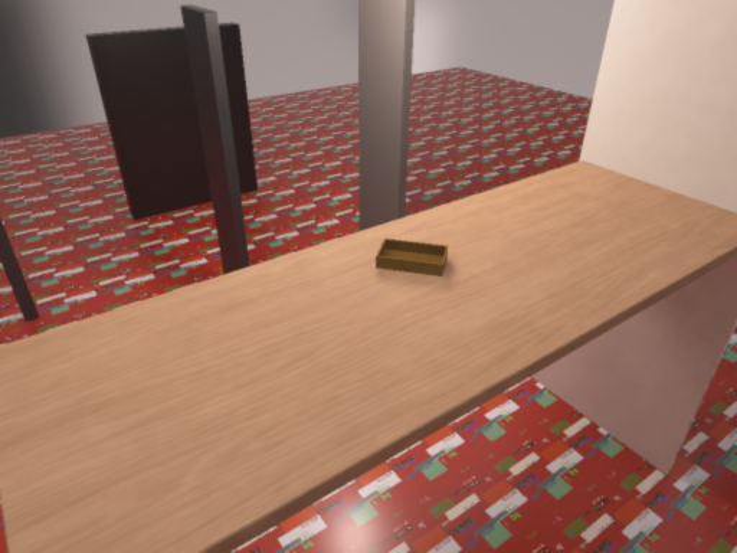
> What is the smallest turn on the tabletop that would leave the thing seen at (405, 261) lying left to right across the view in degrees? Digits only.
14
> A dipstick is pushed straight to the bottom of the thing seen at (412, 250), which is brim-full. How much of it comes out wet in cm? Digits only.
2.3
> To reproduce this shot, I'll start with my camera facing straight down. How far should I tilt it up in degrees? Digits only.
58
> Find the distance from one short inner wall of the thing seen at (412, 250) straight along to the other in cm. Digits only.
12.4
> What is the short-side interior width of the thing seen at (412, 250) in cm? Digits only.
7.0
